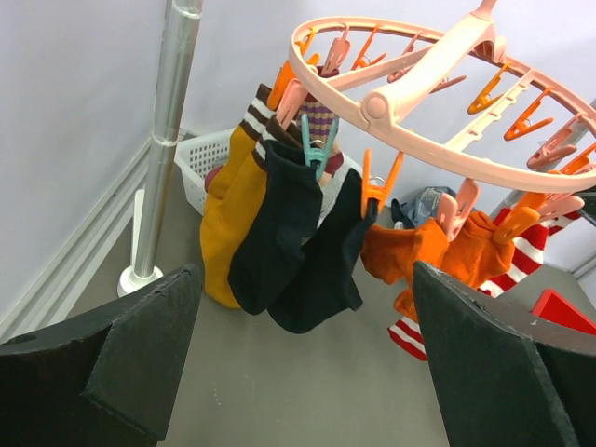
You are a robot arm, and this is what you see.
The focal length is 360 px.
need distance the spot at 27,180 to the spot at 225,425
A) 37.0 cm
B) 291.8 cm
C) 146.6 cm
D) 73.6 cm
A

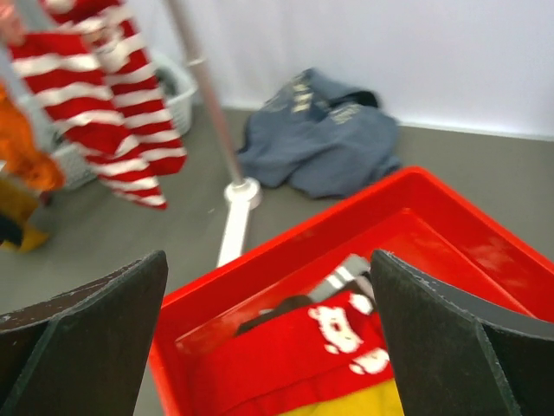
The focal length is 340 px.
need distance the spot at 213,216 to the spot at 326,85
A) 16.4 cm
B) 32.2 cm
B

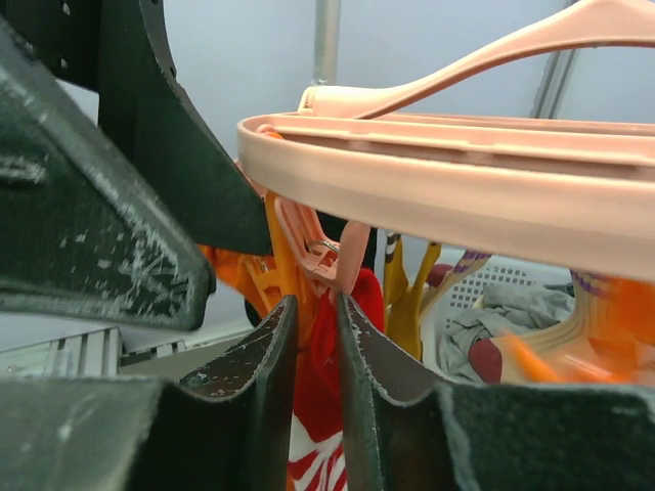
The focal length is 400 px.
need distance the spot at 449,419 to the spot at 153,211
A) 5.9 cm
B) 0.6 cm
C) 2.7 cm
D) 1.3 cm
A

